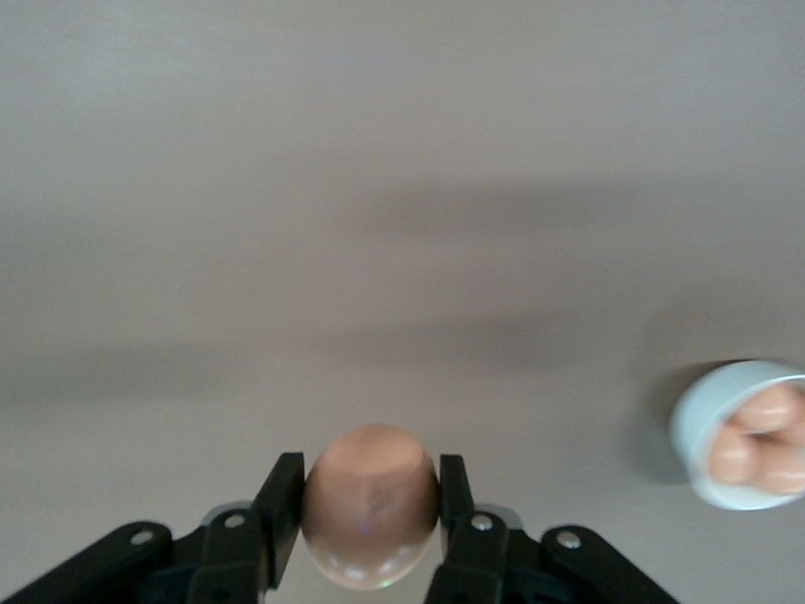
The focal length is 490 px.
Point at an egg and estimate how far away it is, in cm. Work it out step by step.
Pixel: (733, 458)
Endpoints: (722, 482), (745, 434)
Apparent span = √((745 − 722)² + (482 − 434)²) = 53 px
Physical span ≈ 3.9 cm
Distance from the camera = focal length × physical span ÷ apparent span = 490 × 3.9 ÷ 53 = 36.1 cm
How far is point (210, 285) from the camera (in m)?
0.306
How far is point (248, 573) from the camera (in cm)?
9.2
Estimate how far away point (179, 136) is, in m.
0.274
